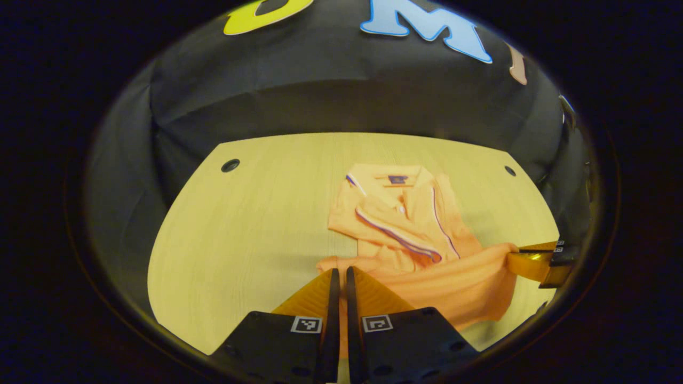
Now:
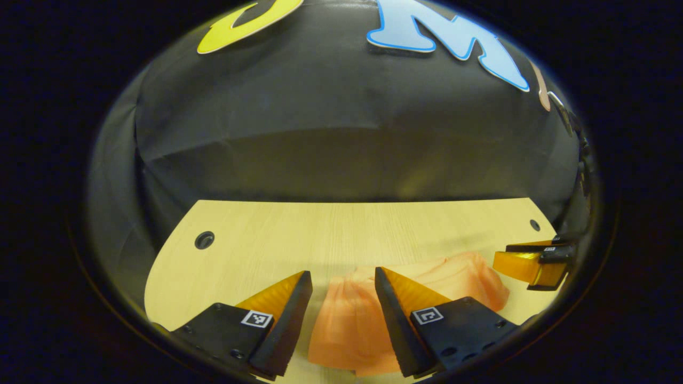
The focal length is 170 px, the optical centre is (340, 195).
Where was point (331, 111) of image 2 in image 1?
[335, 70]
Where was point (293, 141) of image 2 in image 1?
[308, 90]
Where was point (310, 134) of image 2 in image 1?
[320, 85]
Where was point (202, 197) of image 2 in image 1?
[223, 141]
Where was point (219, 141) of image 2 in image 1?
[248, 92]
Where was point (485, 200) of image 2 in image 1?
[461, 144]
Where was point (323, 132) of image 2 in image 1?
[330, 83]
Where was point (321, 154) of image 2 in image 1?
[328, 98]
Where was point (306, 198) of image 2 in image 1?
[315, 132]
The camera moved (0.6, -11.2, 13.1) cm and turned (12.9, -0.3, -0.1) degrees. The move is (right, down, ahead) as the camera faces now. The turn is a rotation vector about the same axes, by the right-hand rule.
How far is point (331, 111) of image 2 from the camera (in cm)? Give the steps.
Match in image 1: (335, 70)
Lens distortion: too large to triangulate
Depth ≈ 26.6 cm
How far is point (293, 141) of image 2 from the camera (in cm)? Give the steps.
Match in image 1: (308, 90)
Lens distortion: too large to triangulate
Depth ≈ 29.9 cm
